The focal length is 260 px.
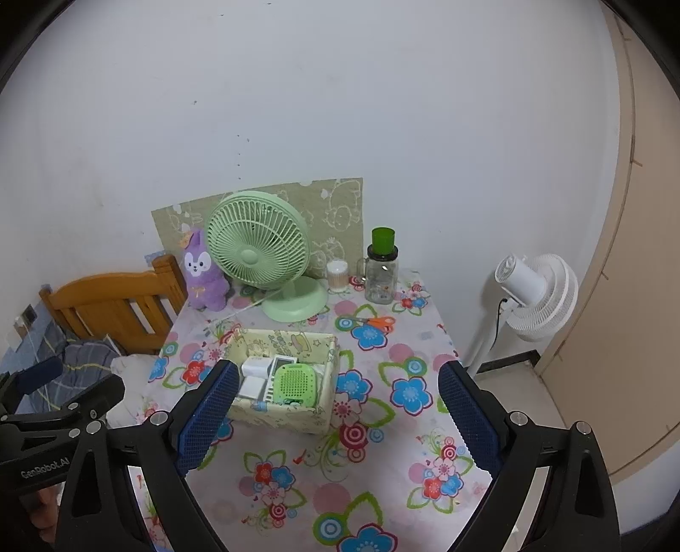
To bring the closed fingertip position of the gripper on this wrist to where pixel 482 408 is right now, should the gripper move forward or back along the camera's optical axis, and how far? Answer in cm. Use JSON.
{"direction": "back", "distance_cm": 5.4}

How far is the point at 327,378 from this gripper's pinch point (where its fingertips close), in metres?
0.275

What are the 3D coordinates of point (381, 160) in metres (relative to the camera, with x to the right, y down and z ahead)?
(0.106, -0.319, 0.579)

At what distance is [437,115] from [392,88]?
13.2 cm

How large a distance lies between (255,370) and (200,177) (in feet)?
1.618

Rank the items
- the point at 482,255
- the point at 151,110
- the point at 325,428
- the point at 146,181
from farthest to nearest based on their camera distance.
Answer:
the point at 482,255, the point at 146,181, the point at 151,110, the point at 325,428

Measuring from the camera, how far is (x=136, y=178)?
1.702 feet

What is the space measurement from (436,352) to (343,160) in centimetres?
49.1

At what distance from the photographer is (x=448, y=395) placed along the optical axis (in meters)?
0.102

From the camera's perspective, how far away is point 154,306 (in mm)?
751

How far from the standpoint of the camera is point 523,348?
45.90 inches

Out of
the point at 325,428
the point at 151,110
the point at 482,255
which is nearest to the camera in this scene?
the point at 325,428

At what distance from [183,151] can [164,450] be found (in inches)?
27.26

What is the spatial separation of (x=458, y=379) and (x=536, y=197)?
882 mm

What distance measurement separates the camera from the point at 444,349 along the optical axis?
52.6cm

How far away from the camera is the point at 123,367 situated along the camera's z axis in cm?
58.5

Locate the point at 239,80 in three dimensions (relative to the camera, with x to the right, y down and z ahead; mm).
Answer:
(-225, -480, 423)

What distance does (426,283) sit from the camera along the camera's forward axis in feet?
2.676

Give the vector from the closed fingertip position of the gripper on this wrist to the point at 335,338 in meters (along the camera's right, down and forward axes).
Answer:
(-0.006, 0.047, 0.324)

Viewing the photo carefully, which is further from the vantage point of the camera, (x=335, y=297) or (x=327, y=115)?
(x=335, y=297)

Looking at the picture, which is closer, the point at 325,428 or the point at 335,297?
the point at 325,428

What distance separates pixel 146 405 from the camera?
0.427 meters

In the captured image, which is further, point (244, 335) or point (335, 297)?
point (335, 297)

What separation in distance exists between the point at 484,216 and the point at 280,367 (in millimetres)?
695

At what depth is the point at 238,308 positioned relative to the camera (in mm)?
680

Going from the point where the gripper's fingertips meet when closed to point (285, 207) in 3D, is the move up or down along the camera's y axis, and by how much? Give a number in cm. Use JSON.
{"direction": "up", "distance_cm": 17.9}

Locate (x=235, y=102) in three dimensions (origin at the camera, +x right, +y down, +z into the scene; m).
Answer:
(-0.237, -0.436, 0.456)
